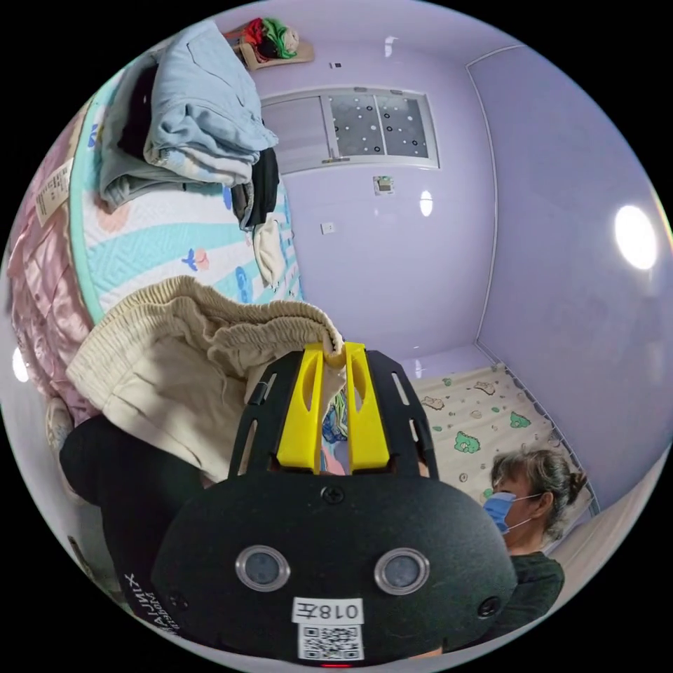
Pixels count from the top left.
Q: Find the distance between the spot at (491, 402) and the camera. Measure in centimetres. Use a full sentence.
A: From the lens, the spot at (491, 402) is about 191.1cm away.
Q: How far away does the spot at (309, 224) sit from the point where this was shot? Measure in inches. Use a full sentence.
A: Looking through the camera, the spot at (309, 224) is about 72.8in away.
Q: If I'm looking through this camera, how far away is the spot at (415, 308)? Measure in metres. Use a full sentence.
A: The distance from the camera to the spot at (415, 308) is 2.491m.
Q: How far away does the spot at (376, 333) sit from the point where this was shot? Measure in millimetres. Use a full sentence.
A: Looking through the camera, the spot at (376, 333) is about 2653mm away.
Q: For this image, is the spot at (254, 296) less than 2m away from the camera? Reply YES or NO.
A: YES
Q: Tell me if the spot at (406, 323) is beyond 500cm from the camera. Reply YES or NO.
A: NO
